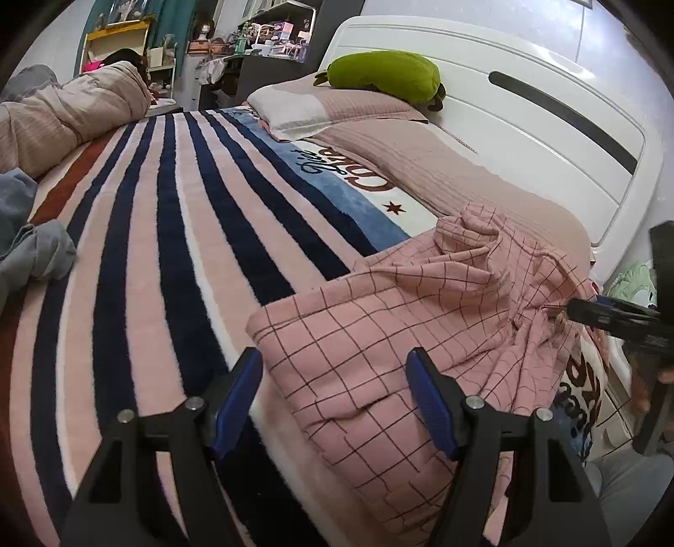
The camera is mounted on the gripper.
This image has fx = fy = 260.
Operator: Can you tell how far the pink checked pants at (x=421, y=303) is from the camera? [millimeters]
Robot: The camera is 155 mm from the pink checked pants at (x=421, y=303).
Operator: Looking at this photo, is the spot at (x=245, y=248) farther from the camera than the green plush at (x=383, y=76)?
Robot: no
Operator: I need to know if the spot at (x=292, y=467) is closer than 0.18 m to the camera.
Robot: yes
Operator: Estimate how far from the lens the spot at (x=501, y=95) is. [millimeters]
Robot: It's roughly 507 mm from the lens.
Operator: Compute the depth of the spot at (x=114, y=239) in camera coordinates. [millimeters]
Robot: Roughly 199 mm.
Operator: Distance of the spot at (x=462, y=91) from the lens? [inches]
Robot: Around 23.4 in.
